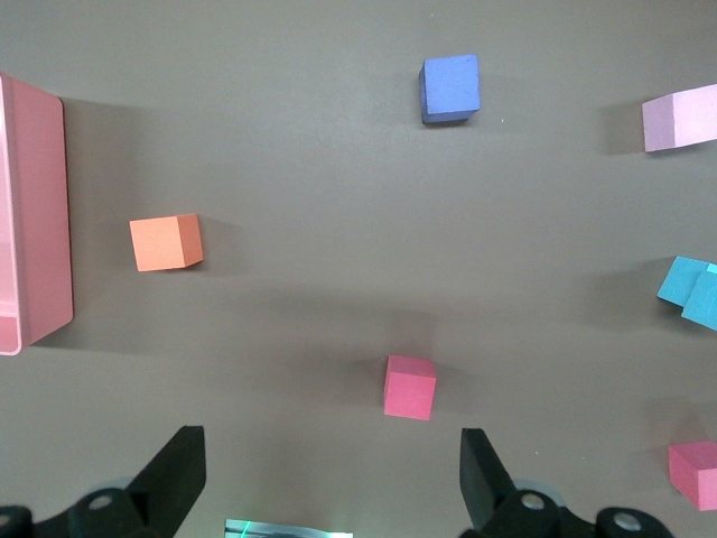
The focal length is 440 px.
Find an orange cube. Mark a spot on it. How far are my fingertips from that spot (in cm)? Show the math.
Where the fingertips would meet: at (334, 437), depth ≈ 16.4 cm
Orange cube: at (168, 241), depth ≈ 52.2 cm
Ahead = object depth - fingertip depth = 52.2 - 16.4 = 35.8 cm
Right of the fingertips ≈ -22.3 cm
Down from the fingertips ≈ -10.1 cm
Straight-line distance = √(ahead² + right² + down²) = √(35.8² + (-22.3)² + (-10.1)²) = 43.4 cm
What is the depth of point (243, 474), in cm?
64.6
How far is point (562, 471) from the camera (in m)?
0.624
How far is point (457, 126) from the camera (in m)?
0.542
